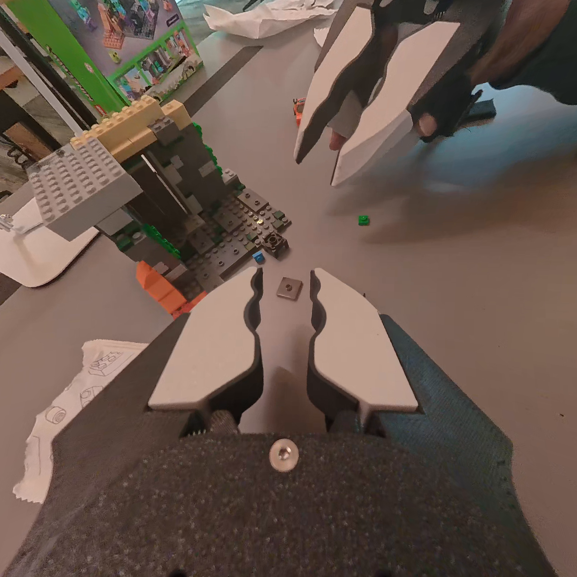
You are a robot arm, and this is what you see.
Could you work out the distance between the spot at pixel (554, 251) and the spot at pixel (42, 443)? I need it in cm.
Answer: 32.6
Could you work out the distance between the spot at pixel (571, 81) and the spot at pixel (16, 183)? I need it in cm.
Answer: 313.3
Could you work out the distance between the spot at pixel (84, 202) and the spot at pixel (11, 181)? I need it in cm.
Answer: 303.5
The spot at pixel (571, 81) — depth? I need it in cm.
Answer: 16.2
How much further from the camera does the spot at pixel (16, 183) appear to be than the spot at pixel (554, 251)? I need it in cm.
Answer: 183.7
